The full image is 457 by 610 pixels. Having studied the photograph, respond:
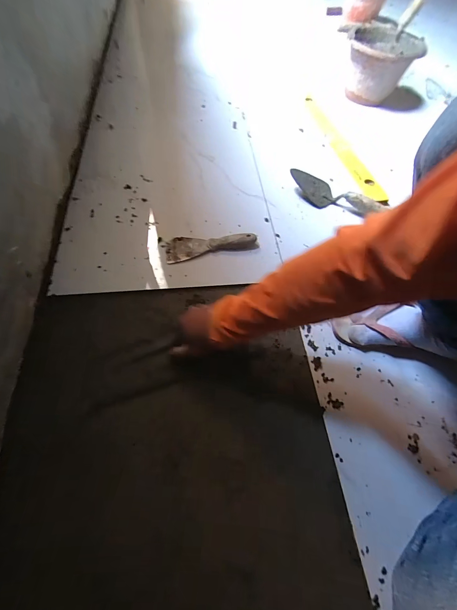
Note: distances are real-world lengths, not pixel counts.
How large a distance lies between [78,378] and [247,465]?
0.989 ft

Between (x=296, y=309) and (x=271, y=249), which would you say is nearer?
(x=296, y=309)

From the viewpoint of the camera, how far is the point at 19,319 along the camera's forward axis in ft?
1.471

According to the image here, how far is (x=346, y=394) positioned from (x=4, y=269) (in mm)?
587

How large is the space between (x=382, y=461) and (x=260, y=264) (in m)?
0.416

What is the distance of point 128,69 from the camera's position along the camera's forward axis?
1.154 meters

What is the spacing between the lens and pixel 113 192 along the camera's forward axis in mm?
727

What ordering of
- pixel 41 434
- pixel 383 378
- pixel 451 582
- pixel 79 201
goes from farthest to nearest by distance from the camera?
pixel 79 201 → pixel 383 378 → pixel 41 434 → pixel 451 582

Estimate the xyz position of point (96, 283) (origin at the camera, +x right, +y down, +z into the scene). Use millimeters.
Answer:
(-267, -43, 575)

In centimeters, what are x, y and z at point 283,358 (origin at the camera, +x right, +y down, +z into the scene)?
(10.0, 9.8, 51.6)

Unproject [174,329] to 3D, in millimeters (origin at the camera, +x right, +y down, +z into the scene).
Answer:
(-98, 45, 519)

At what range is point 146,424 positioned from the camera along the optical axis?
17.20 inches

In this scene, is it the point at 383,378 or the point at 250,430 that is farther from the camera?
the point at 383,378

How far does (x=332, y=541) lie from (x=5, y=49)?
93.5cm

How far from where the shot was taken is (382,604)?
0.354 meters

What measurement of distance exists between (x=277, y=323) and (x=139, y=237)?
1.368 ft

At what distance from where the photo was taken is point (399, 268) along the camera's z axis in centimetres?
24.5

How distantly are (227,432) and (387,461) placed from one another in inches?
9.97

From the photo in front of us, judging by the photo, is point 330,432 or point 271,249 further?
point 271,249

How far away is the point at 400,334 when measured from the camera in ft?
1.640

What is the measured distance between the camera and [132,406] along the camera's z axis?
0.449 metres

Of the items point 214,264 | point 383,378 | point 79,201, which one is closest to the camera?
point 383,378

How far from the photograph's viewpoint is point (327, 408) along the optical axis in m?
0.473
